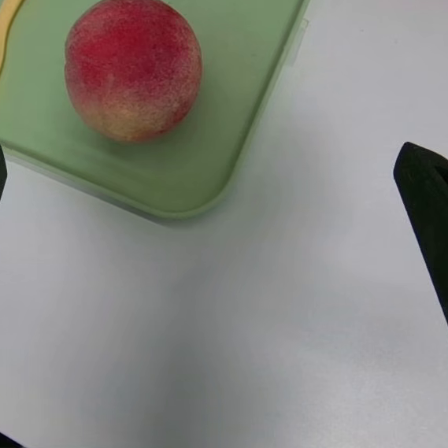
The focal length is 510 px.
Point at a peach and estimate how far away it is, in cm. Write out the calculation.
Position in the image: (135, 61)
Edge pixels: (65, 67), (201, 67)
Size in the image = 201 − 65 = 136 px
True size ≈ 6.8 cm
Distance from the camera = focal length × true size / size in the image = 510 × 6.8 / 136 = 25.5 cm
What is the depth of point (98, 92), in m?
0.242
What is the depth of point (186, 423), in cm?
26.4
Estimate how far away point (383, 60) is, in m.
0.286
